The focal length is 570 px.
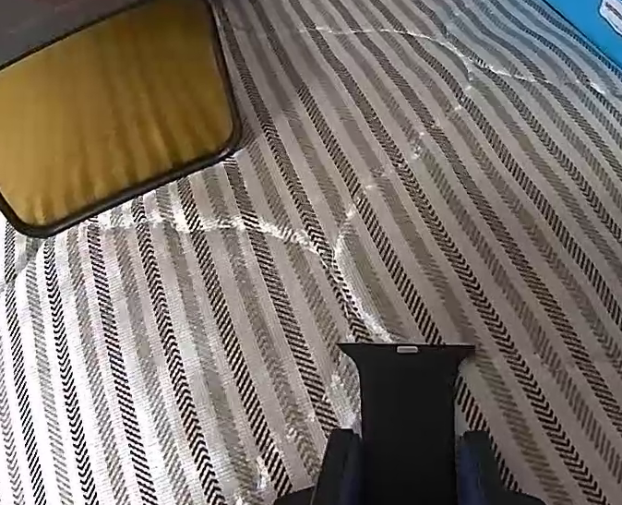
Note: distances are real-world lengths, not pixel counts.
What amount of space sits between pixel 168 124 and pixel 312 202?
0.049m

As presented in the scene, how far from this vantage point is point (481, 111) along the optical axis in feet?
0.589

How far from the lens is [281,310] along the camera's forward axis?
5.78 inches

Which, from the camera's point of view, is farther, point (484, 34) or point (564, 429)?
point (484, 34)

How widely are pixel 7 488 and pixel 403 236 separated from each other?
130 mm

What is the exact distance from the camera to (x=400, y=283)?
146 mm

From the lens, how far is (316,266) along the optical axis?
153 mm

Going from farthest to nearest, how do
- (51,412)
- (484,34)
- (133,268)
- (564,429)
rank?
(484,34), (133,268), (51,412), (564,429)

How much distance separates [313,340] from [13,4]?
0.455ft

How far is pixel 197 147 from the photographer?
0.173 m

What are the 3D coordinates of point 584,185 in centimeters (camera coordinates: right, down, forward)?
(8.2, -2.2, 15.7)

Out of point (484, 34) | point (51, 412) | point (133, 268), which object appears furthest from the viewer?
point (484, 34)

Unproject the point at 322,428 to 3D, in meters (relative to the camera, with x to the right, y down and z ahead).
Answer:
(0.002, 0.041, 0.127)

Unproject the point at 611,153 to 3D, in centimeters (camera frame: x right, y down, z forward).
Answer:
(9.6, -3.4, 16.3)

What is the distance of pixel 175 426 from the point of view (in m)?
0.132

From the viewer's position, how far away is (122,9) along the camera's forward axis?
0.427 ft

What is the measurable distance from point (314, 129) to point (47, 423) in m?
0.121

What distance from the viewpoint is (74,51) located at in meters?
0.132

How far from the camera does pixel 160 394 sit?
0.452ft

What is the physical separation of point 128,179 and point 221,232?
0.123 feet

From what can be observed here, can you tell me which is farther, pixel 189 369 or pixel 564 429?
pixel 189 369

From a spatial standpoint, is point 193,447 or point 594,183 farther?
point 594,183
